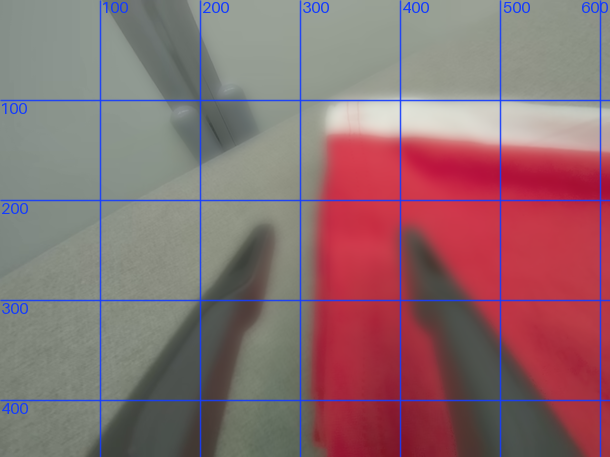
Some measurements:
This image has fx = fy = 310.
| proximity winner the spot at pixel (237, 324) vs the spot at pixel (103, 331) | spot at pixel (237, 324) |
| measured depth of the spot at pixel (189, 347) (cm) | 6.8 |
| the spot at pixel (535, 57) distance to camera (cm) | 22.6 |
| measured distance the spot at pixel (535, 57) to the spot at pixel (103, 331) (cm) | 34.0 |
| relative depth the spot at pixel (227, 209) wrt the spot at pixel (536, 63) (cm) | -3.9 |
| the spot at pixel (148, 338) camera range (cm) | 14.0 |
